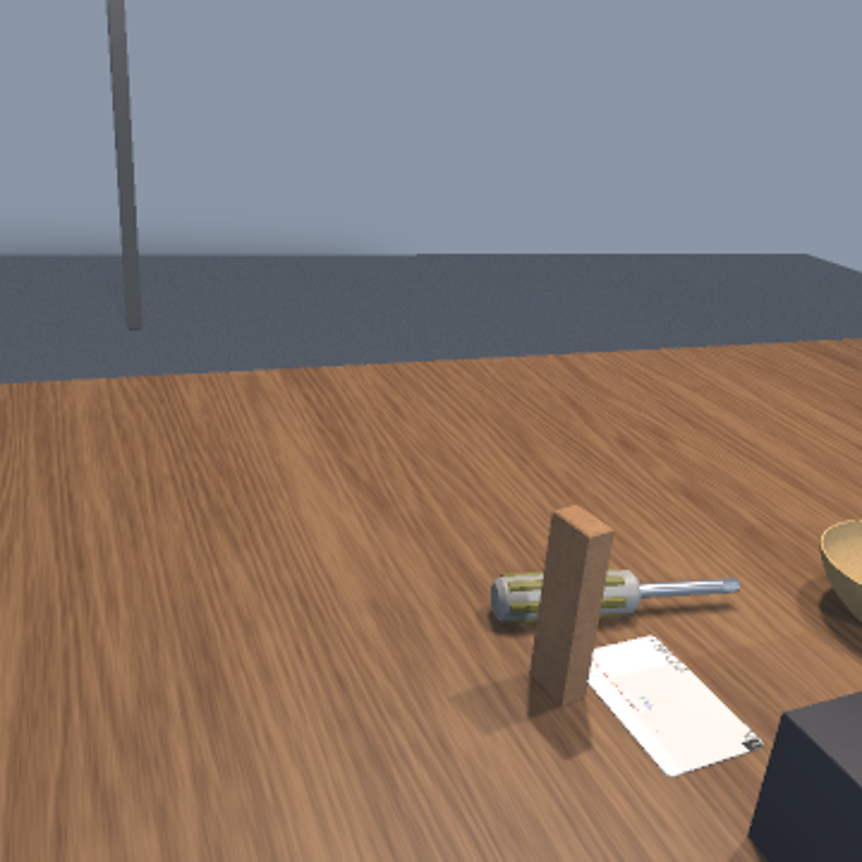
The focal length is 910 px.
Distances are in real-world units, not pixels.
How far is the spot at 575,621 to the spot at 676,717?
About 7.0 cm.

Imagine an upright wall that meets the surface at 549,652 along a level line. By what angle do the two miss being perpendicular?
About 90 deg.

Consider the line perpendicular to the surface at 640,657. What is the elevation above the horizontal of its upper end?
About 90 deg.

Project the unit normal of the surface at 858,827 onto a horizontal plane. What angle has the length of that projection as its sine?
About 90 deg.

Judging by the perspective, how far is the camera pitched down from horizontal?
About 24 deg.

